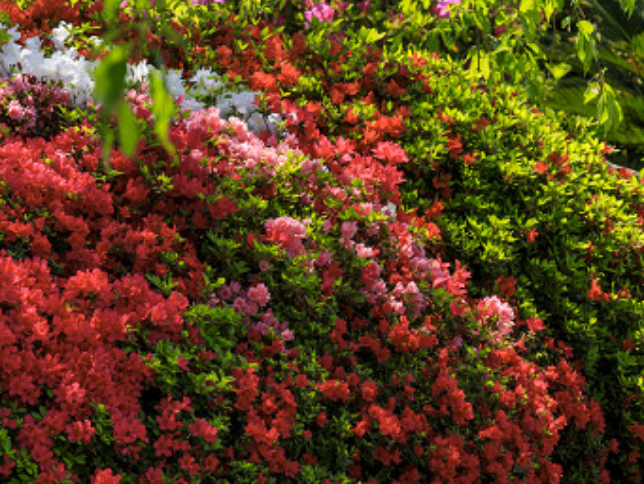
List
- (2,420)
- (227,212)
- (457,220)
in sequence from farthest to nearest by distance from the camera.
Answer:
1. (457,220)
2. (227,212)
3. (2,420)

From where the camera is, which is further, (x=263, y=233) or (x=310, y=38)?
(x=310, y=38)

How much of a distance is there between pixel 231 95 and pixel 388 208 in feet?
3.64

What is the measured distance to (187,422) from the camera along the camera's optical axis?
9.45m

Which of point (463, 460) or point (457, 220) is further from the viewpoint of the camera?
point (457, 220)

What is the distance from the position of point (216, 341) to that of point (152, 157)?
1.32 m

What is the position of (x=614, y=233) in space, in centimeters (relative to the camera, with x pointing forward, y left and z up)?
(1275, -127, 4)

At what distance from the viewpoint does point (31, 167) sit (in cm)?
1036

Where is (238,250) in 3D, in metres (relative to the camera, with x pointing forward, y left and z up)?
(10.56, 0.30, -0.03)

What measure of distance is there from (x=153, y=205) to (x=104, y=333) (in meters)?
1.49

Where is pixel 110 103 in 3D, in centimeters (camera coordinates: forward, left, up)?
(434, 31, 20)

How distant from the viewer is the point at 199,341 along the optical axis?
976 cm

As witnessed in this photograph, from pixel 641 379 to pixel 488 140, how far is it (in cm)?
132

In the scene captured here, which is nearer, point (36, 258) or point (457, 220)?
point (36, 258)

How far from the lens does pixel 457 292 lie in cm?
1137

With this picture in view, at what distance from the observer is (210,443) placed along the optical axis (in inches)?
367

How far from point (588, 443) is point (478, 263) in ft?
3.04

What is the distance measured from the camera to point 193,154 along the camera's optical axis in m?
10.8

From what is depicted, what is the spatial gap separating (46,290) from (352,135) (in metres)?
3.45

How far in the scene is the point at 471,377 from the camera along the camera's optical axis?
11.0 meters

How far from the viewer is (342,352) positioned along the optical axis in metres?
10.6

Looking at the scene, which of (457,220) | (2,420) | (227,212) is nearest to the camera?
(2,420)

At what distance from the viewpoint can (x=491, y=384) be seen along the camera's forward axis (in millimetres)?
11031
